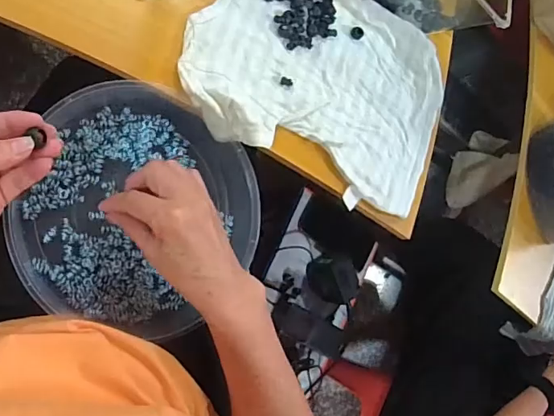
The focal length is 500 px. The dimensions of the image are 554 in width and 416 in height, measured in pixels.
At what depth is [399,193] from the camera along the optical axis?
574 millimetres

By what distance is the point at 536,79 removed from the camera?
0.720 m

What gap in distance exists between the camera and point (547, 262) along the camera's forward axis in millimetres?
696

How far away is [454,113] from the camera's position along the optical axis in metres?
1.403

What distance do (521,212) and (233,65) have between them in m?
0.459

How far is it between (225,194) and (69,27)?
0.736ft

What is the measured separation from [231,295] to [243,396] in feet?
0.301

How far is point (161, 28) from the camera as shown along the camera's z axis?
443 mm

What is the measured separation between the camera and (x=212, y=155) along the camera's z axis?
0.494 metres

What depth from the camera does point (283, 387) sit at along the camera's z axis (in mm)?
409

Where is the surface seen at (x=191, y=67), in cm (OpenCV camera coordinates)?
(-7.5, -13.1, 44.8)

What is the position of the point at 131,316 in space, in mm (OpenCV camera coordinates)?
(-135, 102, 443)

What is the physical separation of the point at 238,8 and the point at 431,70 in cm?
26.0

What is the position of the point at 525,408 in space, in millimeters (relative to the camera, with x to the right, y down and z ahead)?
(378, 264, 608)

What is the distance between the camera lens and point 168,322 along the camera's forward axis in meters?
0.459

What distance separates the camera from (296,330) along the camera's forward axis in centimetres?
84.7
